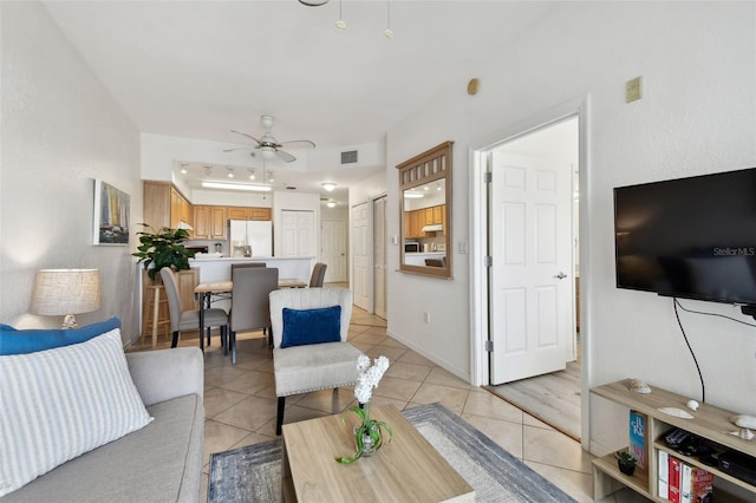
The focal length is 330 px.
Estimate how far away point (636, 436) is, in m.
1.526
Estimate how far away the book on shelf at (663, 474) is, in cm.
135.6
